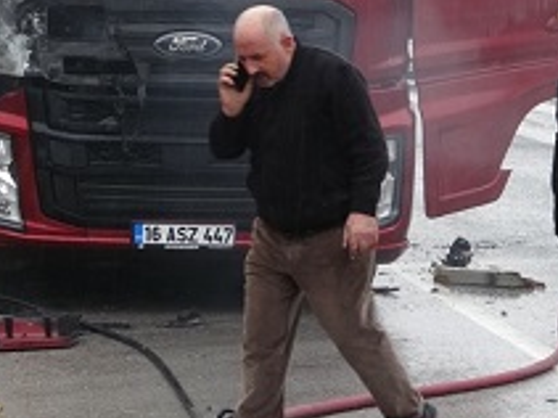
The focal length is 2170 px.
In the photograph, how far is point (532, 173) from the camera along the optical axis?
72.5 feet

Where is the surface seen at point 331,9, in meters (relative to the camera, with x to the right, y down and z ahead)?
(0.27, -1.01, 10.90)

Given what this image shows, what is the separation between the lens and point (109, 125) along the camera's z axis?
1096 centimetres

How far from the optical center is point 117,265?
1324 centimetres

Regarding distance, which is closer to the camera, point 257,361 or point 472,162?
point 257,361

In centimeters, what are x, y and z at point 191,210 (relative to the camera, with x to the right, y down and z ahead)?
(-44, 1, 1104)

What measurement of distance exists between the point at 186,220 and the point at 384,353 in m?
3.34

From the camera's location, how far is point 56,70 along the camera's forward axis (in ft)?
35.9

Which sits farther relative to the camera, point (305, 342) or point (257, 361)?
point (305, 342)

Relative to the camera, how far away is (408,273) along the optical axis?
13608 millimetres

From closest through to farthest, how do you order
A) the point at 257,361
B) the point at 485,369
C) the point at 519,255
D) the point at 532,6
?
the point at 257,361
the point at 485,369
the point at 532,6
the point at 519,255

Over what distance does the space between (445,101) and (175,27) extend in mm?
1639

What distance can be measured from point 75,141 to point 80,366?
1405 millimetres

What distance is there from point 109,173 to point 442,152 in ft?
6.10

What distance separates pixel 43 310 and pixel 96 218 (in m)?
0.89

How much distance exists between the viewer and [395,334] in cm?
1110

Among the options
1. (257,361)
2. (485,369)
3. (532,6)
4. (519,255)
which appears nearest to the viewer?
(257,361)

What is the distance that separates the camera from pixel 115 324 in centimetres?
1140

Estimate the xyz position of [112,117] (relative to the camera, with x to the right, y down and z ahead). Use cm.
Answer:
(-84, -46, 1096)

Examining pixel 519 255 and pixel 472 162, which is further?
pixel 519 255

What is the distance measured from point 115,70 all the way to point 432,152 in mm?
1854

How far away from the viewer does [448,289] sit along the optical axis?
12810 millimetres

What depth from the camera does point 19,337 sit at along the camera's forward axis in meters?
10.6
